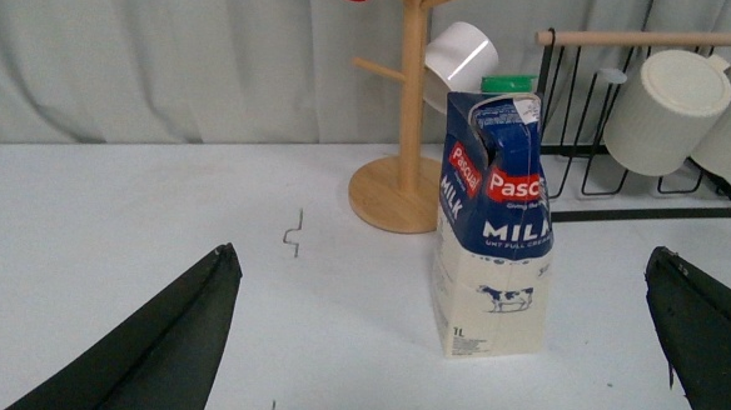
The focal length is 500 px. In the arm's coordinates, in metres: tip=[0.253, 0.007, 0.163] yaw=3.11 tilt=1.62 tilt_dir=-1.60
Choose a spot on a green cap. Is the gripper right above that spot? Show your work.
Green cap: at (495, 84)
Where the gripper would land: below the image
Offset right in the image: about 0.057 m
Offset up in the image: about 0.203 m
Image right, in the arm's axes = (cos(yaw), sin(yaw)) = (cos(3.11), sin(3.11)) = (-1.000, 0.032)
Image up, in the arm's axes = (-sin(yaw), cos(yaw)) = (-0.032, -1.000)
Move = offset right * image right + offset up * image up = 0.057 * (-1.000, 0.032) + 0.203 * (-0.032, -1.000) = (-0.063, -0.201) m
Goal = tip + move = (0.253, 0.007) + (-0.063, -0.201) = (0.190, -0.194) m
Distance to move = sqrt((-0.063)^2 + (-0.201)^2) = 0.211 m
Lined up (within 0.02 m)? 0.211 >= 0.02, so no
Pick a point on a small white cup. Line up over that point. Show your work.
Small white cup: at (461, 55)
Where the gripper would land: below the image
Offset right in the image: about 0.062 m
Offset up in the image: about 0.371 m
Image right, in the arm's axes = (cos(yaw), sin(yaw)) = (cos(3.11), sin(3.11)) = (-1.000, 0.032)
Image up, in the arm's axes = (-sin(yaw), cos(yaw)) = (-0.032, -1.000)
Move = offset right * image right + offset up * image up = 0.062 * (-1.000, 0.032) + 0.371 * (-0.032, -1.000) = (-0.074, -0.369) m
Goal = tip + move = (0.253, 0.007) + (-0.074, -0.369) = (0.179, -0.362) m
Distance to move = sqrt((-0.074)^2 + (-0.369)^2) = 0.376 m
Lined up before moving (within 0.02 m)? 0.376 >= 0.02, so no
